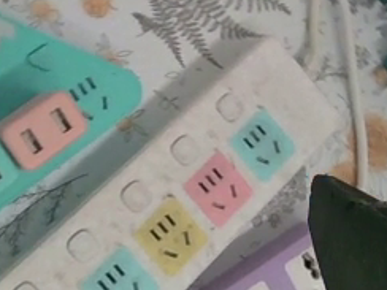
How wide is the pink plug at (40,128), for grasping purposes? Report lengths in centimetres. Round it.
The pink plug at (40,128) measures 3 cm across.
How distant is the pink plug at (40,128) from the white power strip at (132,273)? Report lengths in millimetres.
Straight-line distance, the white power strip at (132,273) to the pink plug at (40,128): 107 mm.
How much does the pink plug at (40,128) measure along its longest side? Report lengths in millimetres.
At its longest, the pink plug at (40,128) measures roughly 41 mm.
